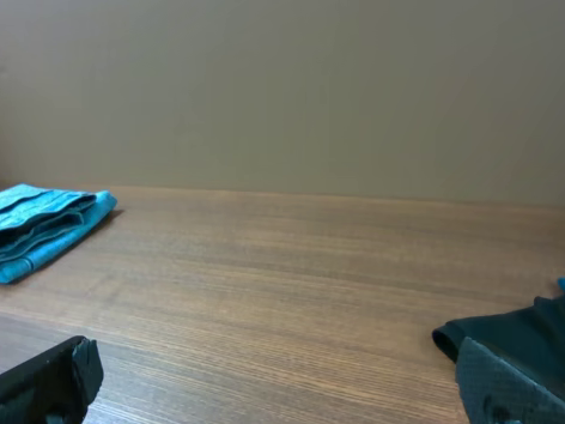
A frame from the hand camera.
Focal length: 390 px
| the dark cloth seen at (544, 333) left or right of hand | right |
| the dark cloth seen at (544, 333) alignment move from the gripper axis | right: 0.22 m / down: 0.16 m |
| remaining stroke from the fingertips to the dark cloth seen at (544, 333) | 0.18 m |
